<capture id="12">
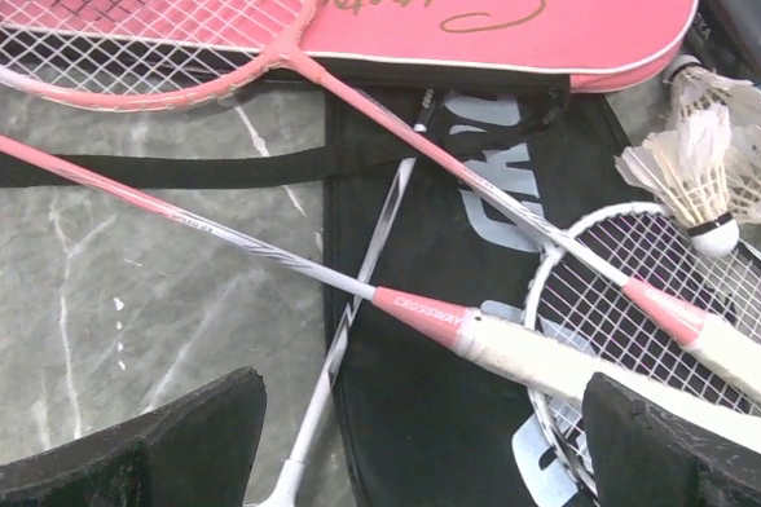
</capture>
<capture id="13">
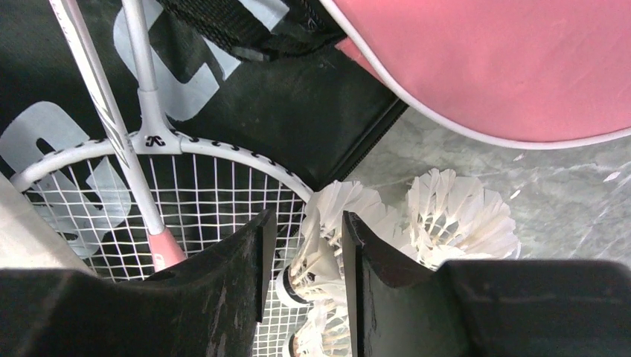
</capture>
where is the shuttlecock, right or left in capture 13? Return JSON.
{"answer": "right"}

